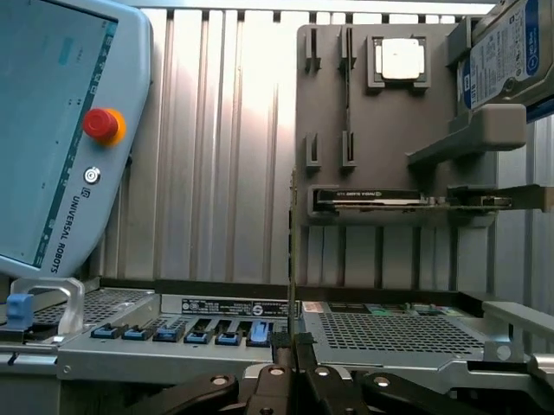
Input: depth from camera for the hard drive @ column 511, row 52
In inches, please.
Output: ~11 inches.
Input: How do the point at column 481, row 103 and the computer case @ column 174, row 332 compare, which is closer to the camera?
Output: The computer case @ column 174, row 332.
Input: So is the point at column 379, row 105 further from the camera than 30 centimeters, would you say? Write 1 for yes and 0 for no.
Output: 1
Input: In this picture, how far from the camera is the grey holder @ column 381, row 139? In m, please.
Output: ~0.36 meters.
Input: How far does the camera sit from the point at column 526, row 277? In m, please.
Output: ~0.36 meters.
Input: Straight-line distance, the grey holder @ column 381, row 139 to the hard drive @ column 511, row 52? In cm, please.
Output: ~13 centimeters.
